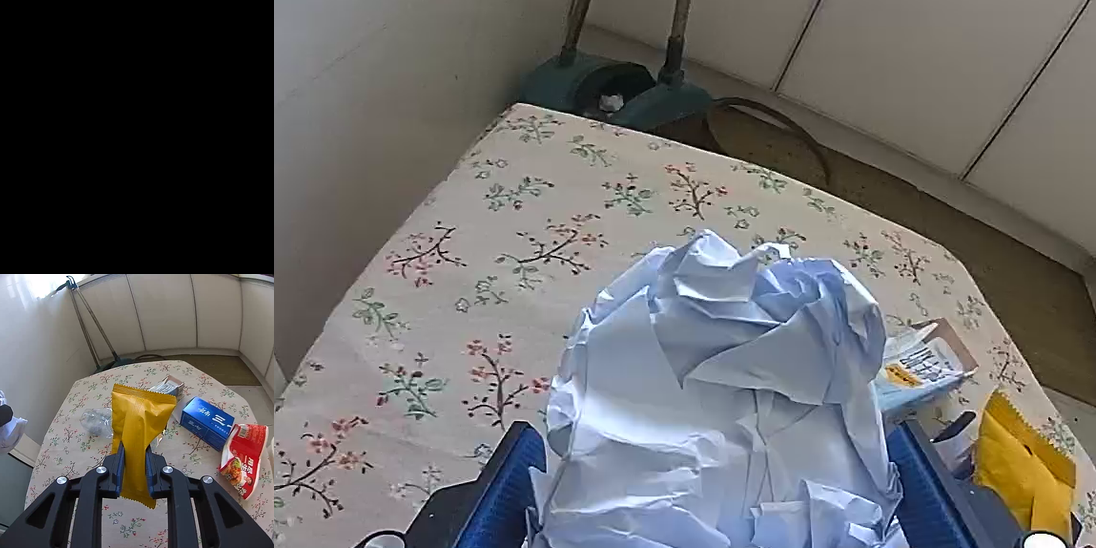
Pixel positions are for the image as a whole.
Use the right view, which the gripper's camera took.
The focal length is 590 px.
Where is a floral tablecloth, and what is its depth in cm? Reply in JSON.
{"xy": [489, 272], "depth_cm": 35.7}
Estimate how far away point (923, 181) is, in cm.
110.2
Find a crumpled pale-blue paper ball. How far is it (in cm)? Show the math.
Pixel: (718, 424)
Opposite edges: (546, 429), (891, 459)
Size in pixels = √((891 − 546)² + (459 − 429)²) = 346 px
Actual size ≈ 6.7 cm
Distance = focal length × actual size ÷ size in pixels = 590 × 6.7 ÷ 346 = 11.4 cm
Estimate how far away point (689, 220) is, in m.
0.44
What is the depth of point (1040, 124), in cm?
93.8
